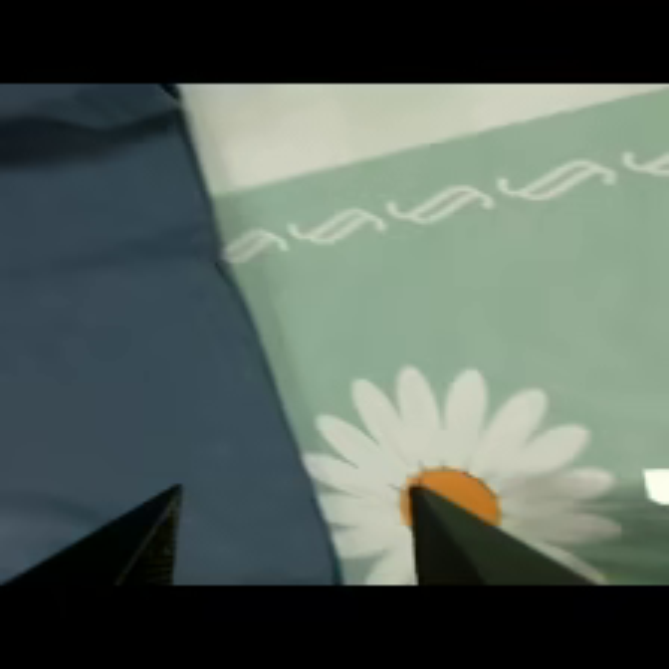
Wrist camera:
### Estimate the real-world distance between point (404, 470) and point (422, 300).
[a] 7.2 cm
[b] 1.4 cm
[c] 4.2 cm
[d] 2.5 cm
[a] 7.2 cm

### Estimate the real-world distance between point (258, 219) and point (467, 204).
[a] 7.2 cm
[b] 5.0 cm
[a] 7.2 cm

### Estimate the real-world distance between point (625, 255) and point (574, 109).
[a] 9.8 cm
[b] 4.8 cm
[b] 4.8 cm

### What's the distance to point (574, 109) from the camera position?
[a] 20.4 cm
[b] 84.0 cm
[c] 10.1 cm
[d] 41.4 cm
[a] 20.4 cm

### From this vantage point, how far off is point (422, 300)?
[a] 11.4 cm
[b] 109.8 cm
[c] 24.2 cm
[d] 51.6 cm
[c] 24.2 cm

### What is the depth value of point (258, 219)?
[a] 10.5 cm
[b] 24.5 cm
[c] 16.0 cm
[b] 24.5 cm

